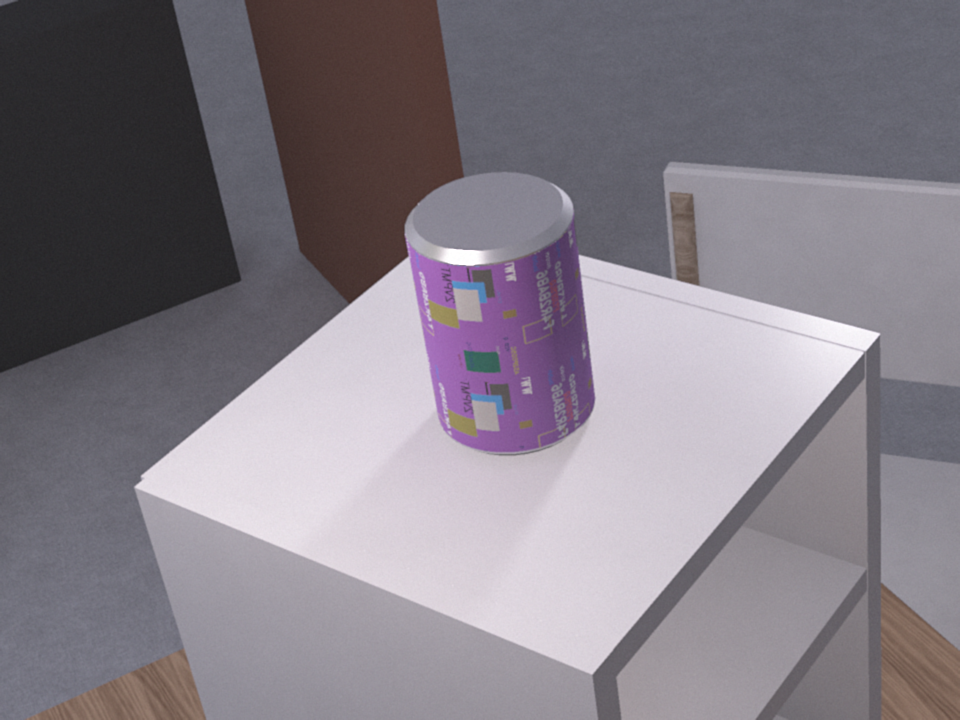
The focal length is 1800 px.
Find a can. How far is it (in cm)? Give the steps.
Position in the image: (502, 312)
Edge pixels: (483, 174), (516, 454)
Size in pixels = √((516 − 483)² + (454 − 174)²) = 282 px
Real size ≈ 12.6 cm
Distance = focal length × real size ÷ size in pixels = 1800 × 12.6 ÷ 282 = 80.4 cm
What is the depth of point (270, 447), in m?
0.846
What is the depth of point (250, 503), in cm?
81.4
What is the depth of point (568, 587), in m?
0.741
